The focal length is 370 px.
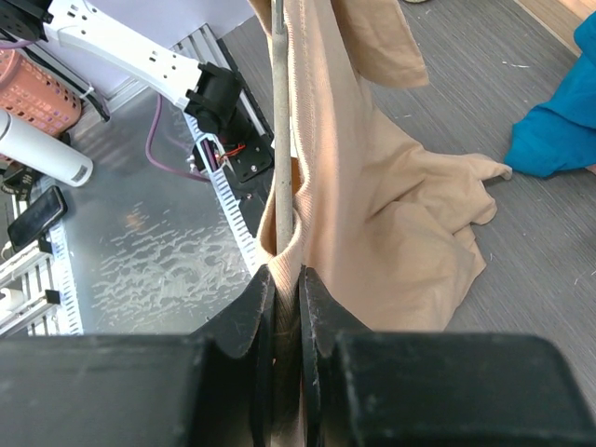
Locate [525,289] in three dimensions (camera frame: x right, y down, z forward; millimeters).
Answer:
(292, 77, 454)

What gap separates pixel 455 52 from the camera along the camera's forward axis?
22.86 inches

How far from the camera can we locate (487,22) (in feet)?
1.895

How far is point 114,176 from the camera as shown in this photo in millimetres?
751

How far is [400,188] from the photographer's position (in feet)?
1.567

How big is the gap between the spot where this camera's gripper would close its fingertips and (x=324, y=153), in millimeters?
52

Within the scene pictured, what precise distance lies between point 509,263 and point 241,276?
38.2 centimetres

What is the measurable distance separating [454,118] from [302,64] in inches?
18.84

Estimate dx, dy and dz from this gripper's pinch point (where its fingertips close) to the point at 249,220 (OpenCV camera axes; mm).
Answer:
(-71, -30, 462)

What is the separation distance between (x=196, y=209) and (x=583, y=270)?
0.574 metres

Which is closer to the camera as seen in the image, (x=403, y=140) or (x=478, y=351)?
(x=478, y=351)

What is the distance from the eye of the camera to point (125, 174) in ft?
2.433

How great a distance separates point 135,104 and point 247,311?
32.78 inches

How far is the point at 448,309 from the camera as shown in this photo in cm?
42.3

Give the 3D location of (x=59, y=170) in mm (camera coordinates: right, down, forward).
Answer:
(-464, -113, 719)

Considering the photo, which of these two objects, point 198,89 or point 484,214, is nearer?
point 484,214

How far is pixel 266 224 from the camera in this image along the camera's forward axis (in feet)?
0.451

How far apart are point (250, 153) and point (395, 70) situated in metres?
0.401

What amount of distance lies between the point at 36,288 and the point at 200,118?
0.506 meters

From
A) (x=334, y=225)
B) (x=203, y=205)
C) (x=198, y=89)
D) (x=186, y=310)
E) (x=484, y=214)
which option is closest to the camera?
(x=334, y=225)

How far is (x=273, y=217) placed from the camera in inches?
5.45

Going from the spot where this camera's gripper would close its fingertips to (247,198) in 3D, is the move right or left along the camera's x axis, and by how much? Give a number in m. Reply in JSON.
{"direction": "left", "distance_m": 0.076}

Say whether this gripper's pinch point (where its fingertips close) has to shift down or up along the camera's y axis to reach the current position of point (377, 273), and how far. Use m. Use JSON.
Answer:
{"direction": "down", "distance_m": 0.038}

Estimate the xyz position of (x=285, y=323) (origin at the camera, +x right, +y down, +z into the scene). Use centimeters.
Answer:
(-0.2, 3.0, 11.5)

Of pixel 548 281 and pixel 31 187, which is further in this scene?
pixel 31 187

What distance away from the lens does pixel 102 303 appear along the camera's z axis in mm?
663

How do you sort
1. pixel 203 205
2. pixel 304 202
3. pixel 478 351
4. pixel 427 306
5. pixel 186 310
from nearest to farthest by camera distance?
pixel 478 351, pixel 304 202, pixel 427 306, pixel 186 310, pixel 203 205
